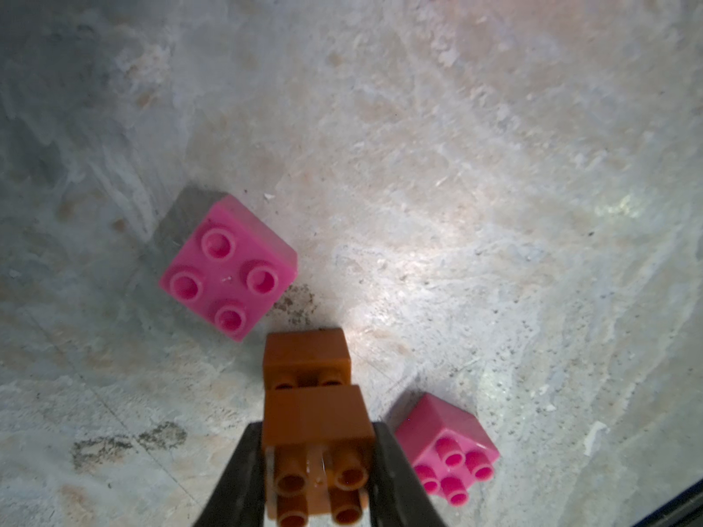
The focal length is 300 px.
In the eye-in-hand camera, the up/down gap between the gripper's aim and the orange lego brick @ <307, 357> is 1.4 cm up.
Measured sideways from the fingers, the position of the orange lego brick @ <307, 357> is 0.3 cm to the left.
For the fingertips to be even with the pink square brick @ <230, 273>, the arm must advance 1.8 cm.
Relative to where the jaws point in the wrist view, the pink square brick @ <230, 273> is 4.5 cm up.
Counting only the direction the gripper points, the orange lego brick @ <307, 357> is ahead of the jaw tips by 1.8 cm.
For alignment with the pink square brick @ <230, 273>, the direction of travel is left.
